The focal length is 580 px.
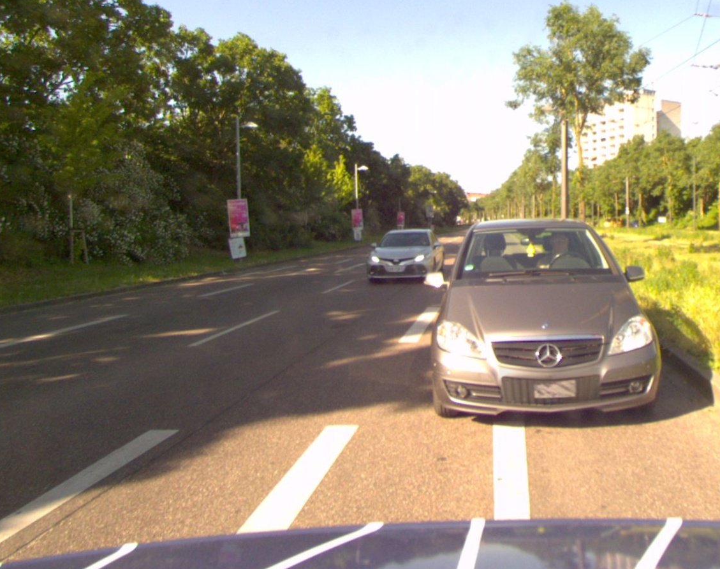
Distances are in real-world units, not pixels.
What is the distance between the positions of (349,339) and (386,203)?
5868 centimetres

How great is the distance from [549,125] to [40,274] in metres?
22.6

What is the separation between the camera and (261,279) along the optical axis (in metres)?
20.8

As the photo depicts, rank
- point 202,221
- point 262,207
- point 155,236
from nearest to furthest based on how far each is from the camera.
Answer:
point 155,236
point 202,221
point 262,207

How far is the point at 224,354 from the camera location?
854 centimetres

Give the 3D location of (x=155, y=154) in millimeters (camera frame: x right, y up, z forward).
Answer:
(-9123, 6214, 29399)

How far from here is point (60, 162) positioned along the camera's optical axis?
23646 mm

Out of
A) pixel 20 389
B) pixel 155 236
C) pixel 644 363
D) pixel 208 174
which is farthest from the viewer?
pixel 208 174

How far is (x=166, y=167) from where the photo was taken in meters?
30.4

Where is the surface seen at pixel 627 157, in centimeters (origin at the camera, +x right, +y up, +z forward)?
(2678, 1240, 5270)

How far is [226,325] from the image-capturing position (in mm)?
11227

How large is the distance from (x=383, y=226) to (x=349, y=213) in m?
18.6

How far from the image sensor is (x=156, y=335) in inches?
418

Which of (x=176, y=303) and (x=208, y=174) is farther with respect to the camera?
(x=208, y=174)

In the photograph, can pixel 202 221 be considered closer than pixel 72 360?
No

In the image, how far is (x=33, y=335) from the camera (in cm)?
1141

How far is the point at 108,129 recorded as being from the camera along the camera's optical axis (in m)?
21.2

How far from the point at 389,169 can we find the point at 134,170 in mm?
36234

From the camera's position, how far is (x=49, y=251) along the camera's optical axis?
22.1 m

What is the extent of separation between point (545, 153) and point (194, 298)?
20.2 metres

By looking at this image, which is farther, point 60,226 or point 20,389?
point 60,226

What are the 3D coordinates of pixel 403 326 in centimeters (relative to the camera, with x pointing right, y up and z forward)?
(83, -67, 980)

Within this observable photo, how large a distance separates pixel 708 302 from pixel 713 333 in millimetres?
1901
